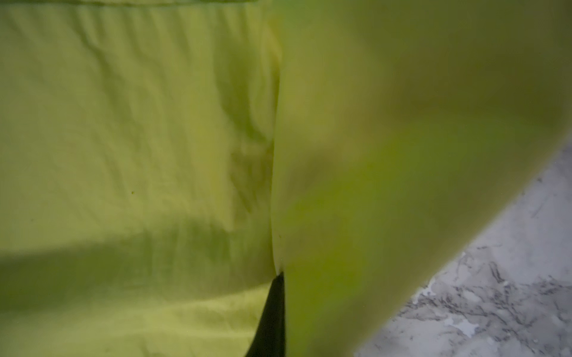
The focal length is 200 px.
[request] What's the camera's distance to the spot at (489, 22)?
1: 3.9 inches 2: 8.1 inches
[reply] 1
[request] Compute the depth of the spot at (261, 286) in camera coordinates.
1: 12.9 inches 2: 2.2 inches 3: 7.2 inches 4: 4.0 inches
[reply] 4
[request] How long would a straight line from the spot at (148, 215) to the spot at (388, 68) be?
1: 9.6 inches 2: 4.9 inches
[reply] 2
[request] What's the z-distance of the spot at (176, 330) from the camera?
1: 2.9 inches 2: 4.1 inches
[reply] 2
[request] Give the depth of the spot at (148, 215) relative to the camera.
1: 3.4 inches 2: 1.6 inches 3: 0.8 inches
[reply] 1
